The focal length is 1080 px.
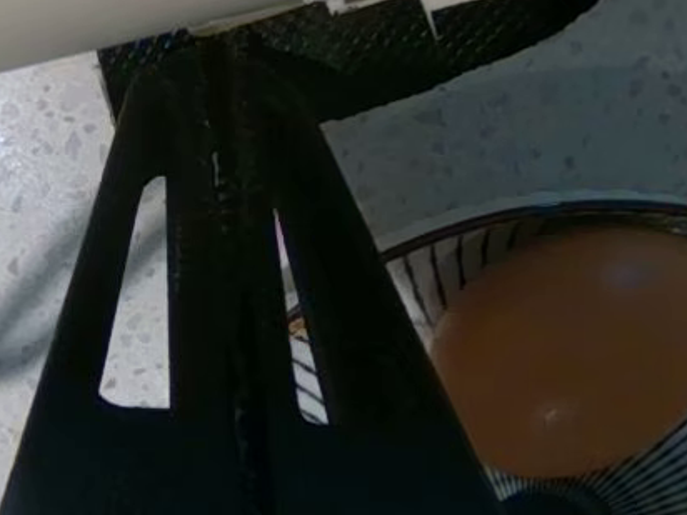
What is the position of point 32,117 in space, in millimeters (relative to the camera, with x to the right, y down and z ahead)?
(-66, -30, 223)

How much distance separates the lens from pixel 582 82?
24.0 centimetres

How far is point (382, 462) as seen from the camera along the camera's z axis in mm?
82

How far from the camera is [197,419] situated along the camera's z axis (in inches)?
3.28

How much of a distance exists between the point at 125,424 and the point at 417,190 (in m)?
0.17

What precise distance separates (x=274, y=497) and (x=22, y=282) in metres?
0.17

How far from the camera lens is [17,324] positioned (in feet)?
0.79

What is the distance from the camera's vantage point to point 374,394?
8.7 centimetres

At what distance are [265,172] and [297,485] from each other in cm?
3.7

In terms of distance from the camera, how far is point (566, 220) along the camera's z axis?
0.22 meters

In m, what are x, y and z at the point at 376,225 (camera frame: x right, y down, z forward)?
(0.006, -0.008, 0.244)

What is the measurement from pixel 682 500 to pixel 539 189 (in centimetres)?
7.9

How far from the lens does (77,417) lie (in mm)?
81

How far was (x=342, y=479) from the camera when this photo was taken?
3.15 inches

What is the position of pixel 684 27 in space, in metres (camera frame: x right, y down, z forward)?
(0.069, -0.049, 0.239)

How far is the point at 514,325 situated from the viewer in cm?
21.8
